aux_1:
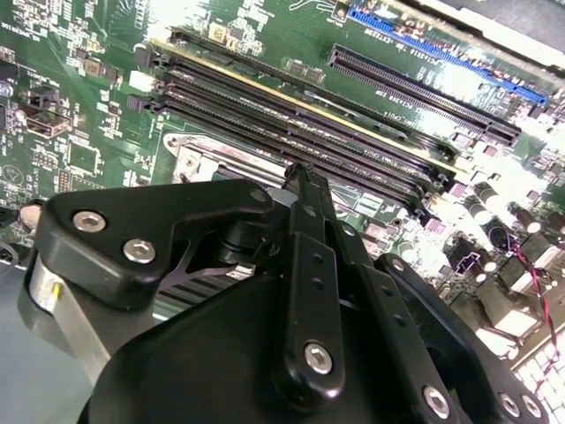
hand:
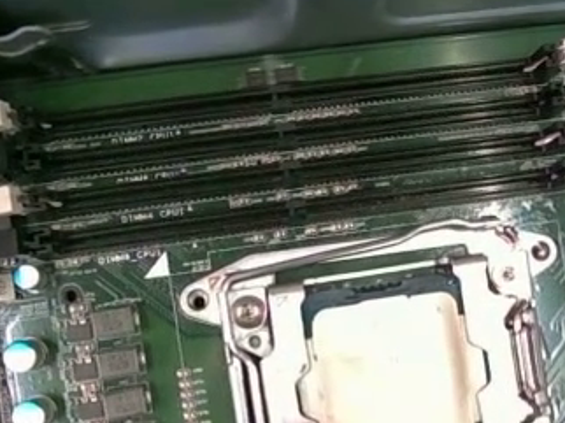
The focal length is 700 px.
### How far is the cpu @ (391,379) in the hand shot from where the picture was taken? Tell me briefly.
Around 17.6cm.

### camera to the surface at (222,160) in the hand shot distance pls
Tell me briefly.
Approximately 19.0cm.

